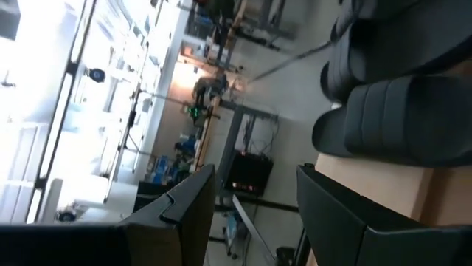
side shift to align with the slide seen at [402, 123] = 155 millimeters to the right
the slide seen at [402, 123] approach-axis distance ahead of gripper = 131 millimeters
